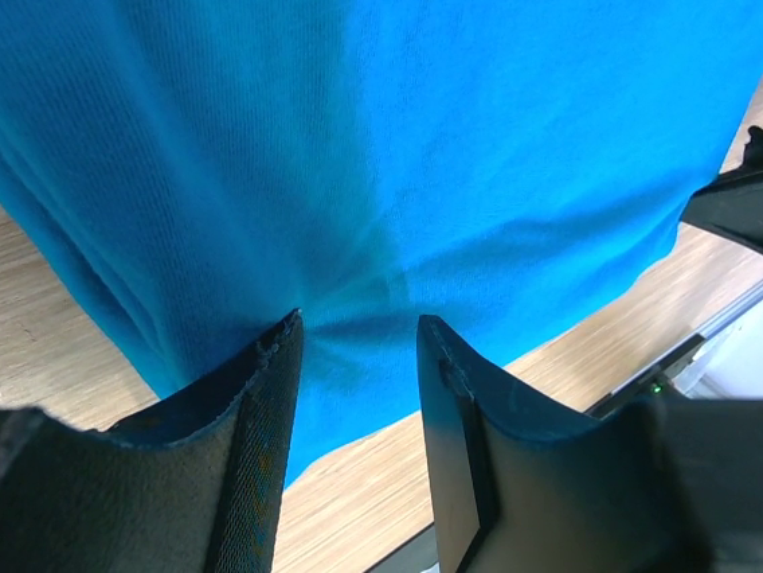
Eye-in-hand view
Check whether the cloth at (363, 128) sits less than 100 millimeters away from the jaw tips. Yep
